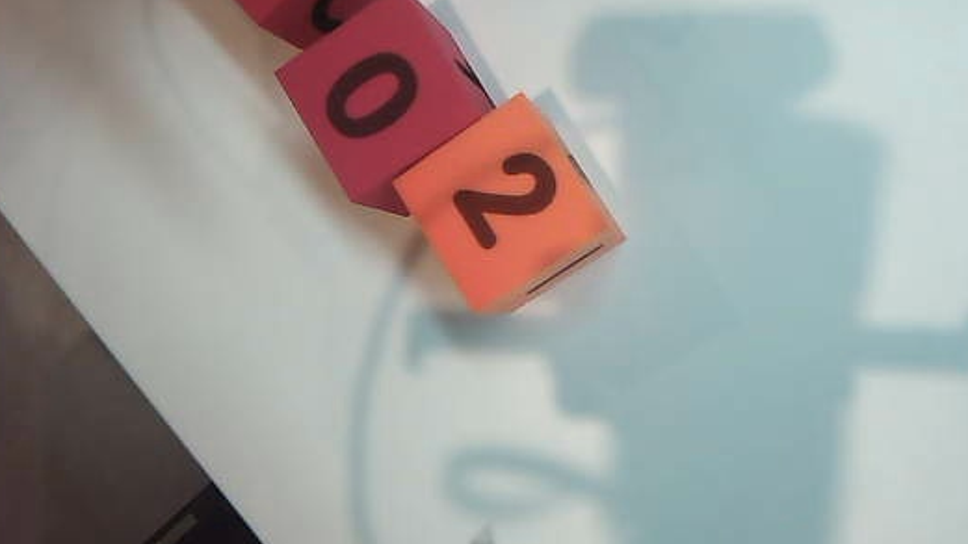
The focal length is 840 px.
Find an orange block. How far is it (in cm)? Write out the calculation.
Position in the image: (510, 214)
Edge pixels: (437, 252), (575, 164)
Size in pixels = sqrt((575 - 437)^2 + (252 - 164)^2) = 164 px
Physical size: about 5.1 cm
Distance from the camera = focal length * physical size / size in pixels = 840 * 5.1 / 164 = 26.1 cm
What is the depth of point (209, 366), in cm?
32.6
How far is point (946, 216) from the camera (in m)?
0.286
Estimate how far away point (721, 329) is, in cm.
29.6
